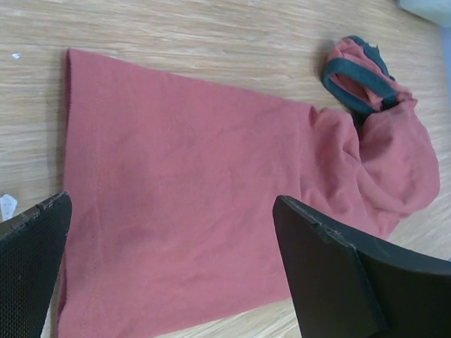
Splitting the photo down the middle, which half would be safe to throw away if the straps @ <357, 77> is needed, right or left? -> left
If the straps @ <357, 77> were moved farther out on its current side of the gripper, which way would it go in the image, right or left? -> right
